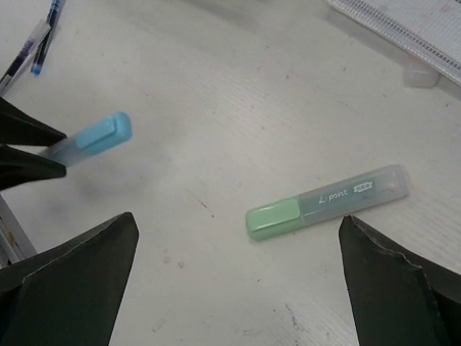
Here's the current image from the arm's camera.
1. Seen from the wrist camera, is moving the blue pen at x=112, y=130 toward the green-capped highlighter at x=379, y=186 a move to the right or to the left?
right
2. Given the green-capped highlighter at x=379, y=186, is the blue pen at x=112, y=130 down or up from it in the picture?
up
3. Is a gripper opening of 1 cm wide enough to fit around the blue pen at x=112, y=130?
no
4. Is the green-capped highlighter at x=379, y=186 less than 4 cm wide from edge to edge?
yes
